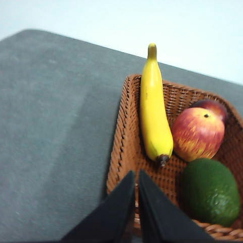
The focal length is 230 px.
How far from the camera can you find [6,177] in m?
0.25

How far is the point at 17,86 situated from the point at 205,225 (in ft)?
1.15

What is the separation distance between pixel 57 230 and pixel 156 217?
0.17m

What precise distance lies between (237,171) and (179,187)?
8.7cm

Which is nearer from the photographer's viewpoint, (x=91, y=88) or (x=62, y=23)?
(x=91, y=88)

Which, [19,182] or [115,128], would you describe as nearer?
[19,182]

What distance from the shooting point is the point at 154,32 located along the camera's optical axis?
26.00 inches

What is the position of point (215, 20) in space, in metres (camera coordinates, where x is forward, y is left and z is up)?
(0.627, -0.263, 0.281)

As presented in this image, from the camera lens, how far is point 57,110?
0.37 m

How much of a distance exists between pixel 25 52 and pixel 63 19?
202 millimetres

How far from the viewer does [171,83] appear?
1.330 ft

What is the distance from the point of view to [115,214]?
8.0 cm

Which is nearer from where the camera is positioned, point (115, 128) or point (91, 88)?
point (115, 128)

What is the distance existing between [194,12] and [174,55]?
123 mm

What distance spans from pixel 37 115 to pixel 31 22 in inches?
17.63

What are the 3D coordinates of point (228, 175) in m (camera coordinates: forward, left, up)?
(0.233, -0.111, -0.056)

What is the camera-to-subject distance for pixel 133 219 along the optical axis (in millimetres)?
115

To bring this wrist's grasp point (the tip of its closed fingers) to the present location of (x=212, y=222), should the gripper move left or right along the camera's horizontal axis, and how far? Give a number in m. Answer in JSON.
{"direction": "right", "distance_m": 0.076}

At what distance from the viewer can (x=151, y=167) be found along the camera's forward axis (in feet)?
0.97

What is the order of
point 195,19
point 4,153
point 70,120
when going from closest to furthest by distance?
point 4,153 → point 70,120 → point 195,19

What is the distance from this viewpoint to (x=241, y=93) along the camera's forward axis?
0.66 m

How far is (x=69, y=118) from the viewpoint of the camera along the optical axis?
357 mm

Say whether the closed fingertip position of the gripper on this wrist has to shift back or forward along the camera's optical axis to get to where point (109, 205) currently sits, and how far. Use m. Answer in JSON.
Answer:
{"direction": "back", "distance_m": 0.036}

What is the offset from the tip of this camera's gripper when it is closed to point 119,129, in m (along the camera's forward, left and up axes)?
(0.135, 0.011, 0.021)

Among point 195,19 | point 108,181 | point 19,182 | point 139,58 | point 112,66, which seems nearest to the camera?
point 108,181

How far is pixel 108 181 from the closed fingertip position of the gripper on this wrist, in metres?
0.08

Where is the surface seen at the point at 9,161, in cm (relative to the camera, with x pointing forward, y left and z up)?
(26.6, 12.4, -4.4)
